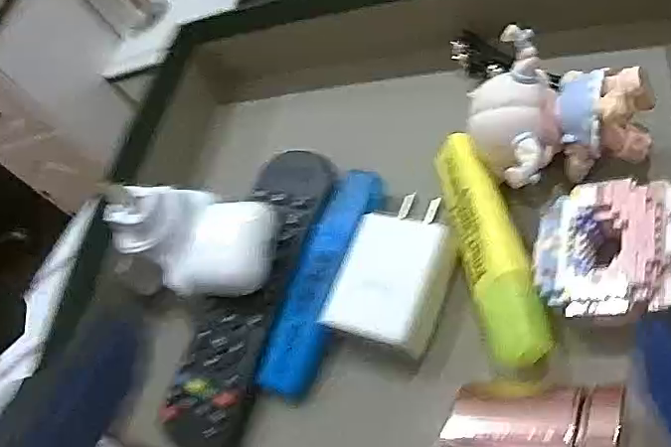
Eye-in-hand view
### In the image, to move the tray located at (345, 74) to the yellow highlighter located at (510, 312), is the direction down or up?
down

### Is the white charger located at (389, 289) skinnier than 7.3cm?
yep

### Horizontally in the photo, is the path from the white charger located at (389, 289) to the yellow highlighter located at (510, 312) to the right or to the left?
right

### quick one: does the tray located at (345, 74) move right or left to get to the yellow highlighter located at (510, 312)?
right

### Along the camera's depth axis, is the tray located at (345, 74) closer or farther than the yellow highlighter located at (510, 312)?
farther

### Down or up in the picture: which way must the white charger located at (389, 289) go to end up at the tray located at (345, 74)?
up

